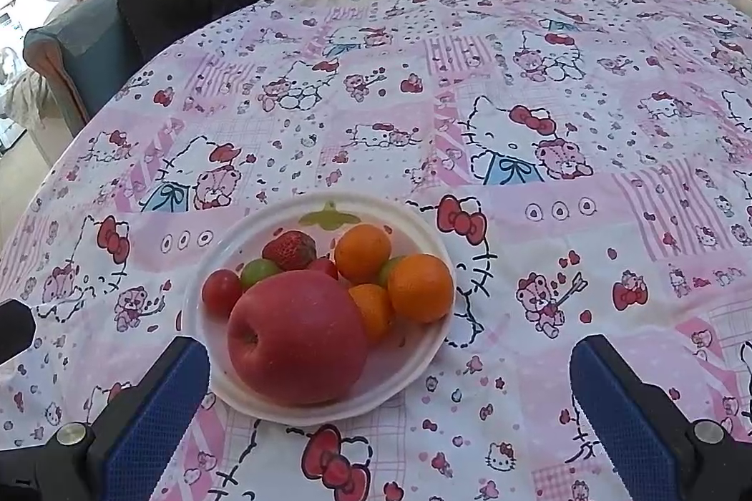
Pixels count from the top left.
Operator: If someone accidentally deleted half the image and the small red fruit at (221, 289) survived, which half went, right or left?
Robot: right
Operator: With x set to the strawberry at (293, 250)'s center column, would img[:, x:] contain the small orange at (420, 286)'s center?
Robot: yes
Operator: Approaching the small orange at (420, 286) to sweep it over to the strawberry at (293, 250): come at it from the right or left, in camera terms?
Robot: right
